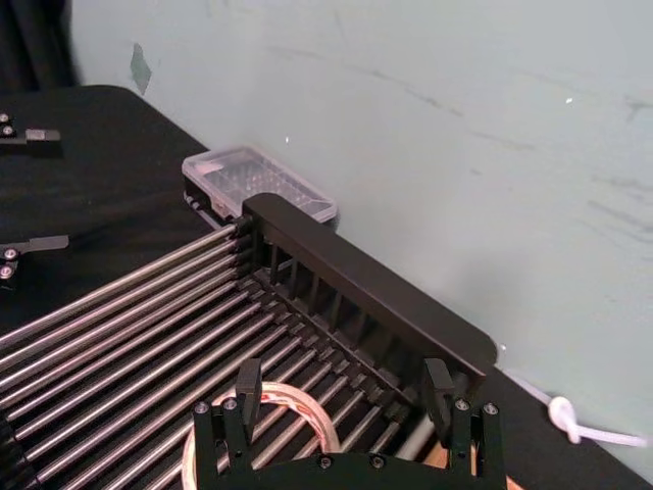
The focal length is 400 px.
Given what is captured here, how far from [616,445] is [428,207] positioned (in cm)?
22.7

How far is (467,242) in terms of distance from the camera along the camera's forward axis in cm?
32.3

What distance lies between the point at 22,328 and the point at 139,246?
176mm

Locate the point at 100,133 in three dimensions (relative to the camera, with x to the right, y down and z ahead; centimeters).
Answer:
(-31.5, -16.3, 55.0)

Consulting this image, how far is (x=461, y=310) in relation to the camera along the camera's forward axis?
1.170 ft

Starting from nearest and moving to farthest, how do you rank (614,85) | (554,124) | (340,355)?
1. (614,85)
2. (554,124)
3. (340,355)

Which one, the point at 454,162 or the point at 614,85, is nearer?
the point at 614,85

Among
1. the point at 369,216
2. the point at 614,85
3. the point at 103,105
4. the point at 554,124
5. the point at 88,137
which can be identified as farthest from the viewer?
the point at 103,105

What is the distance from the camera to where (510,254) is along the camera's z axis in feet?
0.986

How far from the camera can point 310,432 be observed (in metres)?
0.269

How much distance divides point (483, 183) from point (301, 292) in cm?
16.6

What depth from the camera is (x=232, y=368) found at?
29.0cm

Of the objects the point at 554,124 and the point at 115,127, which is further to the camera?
the point at 115,127

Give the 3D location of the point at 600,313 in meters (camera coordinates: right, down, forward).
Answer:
(0.184, 0.043, 0.270)

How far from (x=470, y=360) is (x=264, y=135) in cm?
33.9

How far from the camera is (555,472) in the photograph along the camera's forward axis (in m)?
0.278

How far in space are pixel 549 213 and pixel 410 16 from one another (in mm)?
168

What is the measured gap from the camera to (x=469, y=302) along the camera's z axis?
1.136 ft

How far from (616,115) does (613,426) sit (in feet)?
0.737

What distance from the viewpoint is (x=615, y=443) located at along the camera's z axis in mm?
295

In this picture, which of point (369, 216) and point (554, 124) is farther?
point (369, 216)

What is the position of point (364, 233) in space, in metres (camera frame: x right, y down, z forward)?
(0.036, -0.018, 0.406)

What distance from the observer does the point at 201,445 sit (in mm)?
143
